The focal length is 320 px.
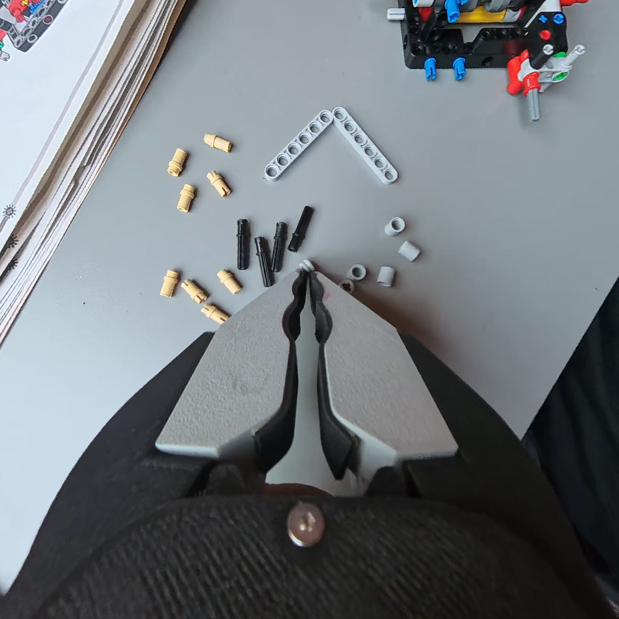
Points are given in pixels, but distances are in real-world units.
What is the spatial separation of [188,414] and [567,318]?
0.193m

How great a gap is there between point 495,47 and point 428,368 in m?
0.181

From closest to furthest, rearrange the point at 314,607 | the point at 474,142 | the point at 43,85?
1. the point at 314,607
2. the point at 43,85
3. the point at 474,142

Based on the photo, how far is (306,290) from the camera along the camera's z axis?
0.460 feet

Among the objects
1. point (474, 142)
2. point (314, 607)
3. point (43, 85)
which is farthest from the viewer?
point (474, 142)

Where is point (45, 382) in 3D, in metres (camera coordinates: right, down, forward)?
(-0.116, 0.031, 0.139)

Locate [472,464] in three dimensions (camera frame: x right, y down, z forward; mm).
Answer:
(32, 30, 63)

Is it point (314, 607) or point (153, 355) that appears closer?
point (314, 607)

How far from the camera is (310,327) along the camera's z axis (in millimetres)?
153

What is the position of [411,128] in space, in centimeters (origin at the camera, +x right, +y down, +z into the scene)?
(5.4, -9.7, 16.6)

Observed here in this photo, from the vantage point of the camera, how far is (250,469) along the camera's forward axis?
71 mm

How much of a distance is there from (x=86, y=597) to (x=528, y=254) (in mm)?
206

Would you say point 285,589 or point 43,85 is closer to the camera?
point 285,589

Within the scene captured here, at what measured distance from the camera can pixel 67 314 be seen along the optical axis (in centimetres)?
14.2

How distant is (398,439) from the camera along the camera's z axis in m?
0.067

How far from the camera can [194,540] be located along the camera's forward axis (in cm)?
4.9

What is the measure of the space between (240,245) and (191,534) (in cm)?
11.9

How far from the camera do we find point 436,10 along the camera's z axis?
0.147m

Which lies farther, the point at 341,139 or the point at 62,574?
the point at 341,139

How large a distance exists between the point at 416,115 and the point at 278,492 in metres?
0.201

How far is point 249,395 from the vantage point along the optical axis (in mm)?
76

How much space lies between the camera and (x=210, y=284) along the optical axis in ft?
0.491

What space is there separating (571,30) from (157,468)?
0.292 metres
